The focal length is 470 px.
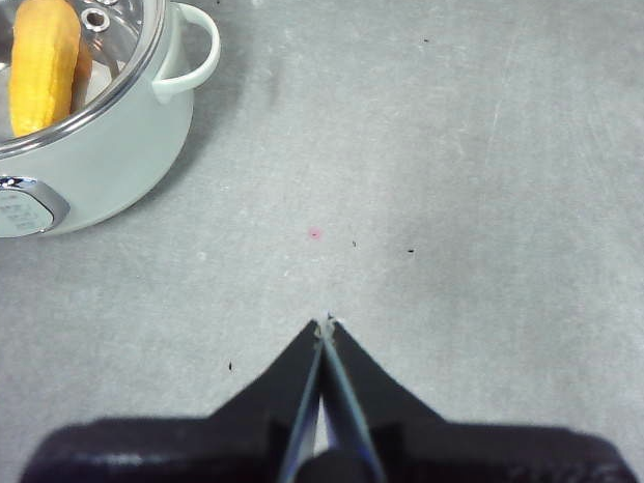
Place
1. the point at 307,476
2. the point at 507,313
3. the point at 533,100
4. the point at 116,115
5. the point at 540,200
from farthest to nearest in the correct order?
1. the point at 533,100
2. the point at 540,200
3. the point at 507,313
4. the point at 116,115
5. the point at 307,476

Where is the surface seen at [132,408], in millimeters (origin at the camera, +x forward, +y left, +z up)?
(353, 142, -125)

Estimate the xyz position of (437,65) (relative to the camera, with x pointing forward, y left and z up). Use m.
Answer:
(0.500, -0.123, 0.188)

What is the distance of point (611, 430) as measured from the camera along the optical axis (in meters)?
0.392

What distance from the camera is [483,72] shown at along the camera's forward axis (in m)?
0.505

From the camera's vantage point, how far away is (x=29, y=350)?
0.357 meters

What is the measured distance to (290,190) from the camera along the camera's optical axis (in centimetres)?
43.0

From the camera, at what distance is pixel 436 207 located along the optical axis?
1.451 ft

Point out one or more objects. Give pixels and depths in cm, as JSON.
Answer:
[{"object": "yellow corn", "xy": [43, 61], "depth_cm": 34.3}, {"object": "pot", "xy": [103, 149], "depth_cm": 30.5}]

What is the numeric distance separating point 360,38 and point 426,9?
92mm

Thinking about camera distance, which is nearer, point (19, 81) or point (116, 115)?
point (116, 115)

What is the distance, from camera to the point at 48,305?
37.0 centimetres

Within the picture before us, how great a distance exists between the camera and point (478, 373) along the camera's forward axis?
15.52 inches

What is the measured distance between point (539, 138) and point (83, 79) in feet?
1.421

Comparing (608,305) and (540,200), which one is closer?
(608,305)

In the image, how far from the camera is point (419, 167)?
45.5 centimetres

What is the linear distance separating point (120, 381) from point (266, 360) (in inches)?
4.31

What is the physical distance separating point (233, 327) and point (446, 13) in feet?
1.364
